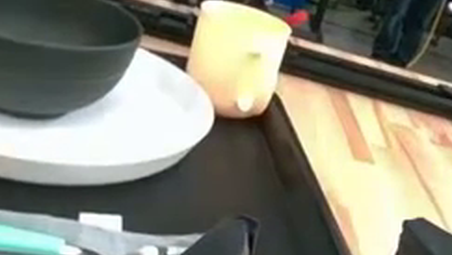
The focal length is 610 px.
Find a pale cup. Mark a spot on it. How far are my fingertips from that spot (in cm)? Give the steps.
Where the fingertips would meet: at (335, 253), depth ~ 10.9 cm
Pale cup: at (242, 53), depth ~ 52.7 cm
Forward = object depth - fingertip depth = 52.7 - 10.9 = 41.8 cm
Right of the fingertips ~ -4.0 cm
Down from the fingertips ~ -10.2 cm
Straight-line distance = sqrt(forward**2 + right**2 + down**2) = sqrt(41.8**2 + (-4.0)**2 + (-10.2)**2) = 43.2 cm
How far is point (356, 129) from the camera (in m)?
0.655
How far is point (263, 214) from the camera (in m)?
0.438
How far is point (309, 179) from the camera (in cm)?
45.8
